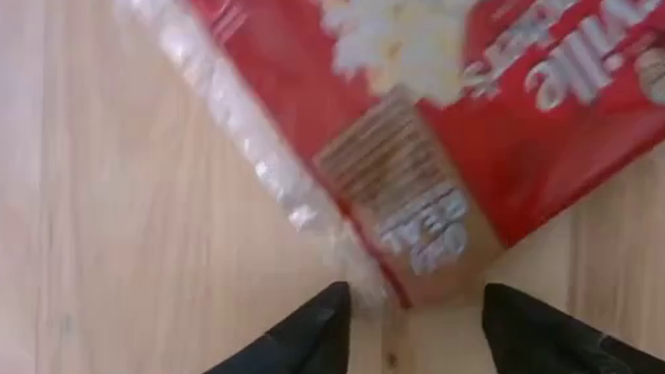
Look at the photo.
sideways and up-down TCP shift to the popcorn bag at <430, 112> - 0.0 cm to the right, 4.8 cm up
